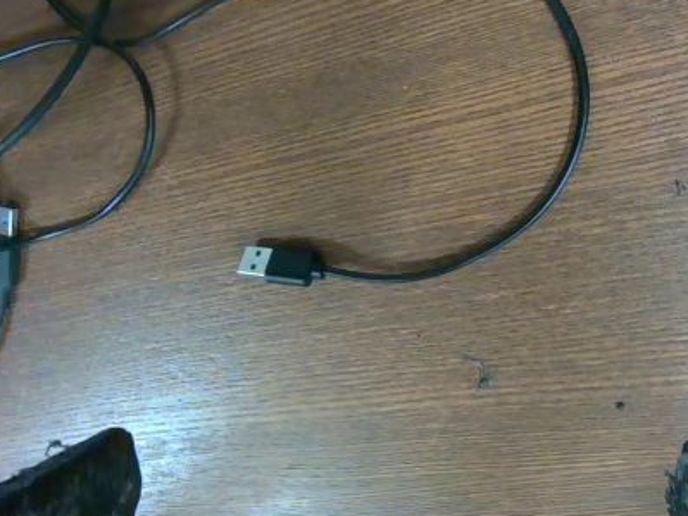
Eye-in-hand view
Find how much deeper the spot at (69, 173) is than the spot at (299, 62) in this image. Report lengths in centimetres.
4.7
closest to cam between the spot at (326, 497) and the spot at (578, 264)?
spot at (578, 264)
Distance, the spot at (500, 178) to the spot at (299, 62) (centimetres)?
8.8
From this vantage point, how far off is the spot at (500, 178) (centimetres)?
19.4
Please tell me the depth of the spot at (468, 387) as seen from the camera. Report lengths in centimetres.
21.1
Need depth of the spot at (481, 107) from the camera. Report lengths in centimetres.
19.2
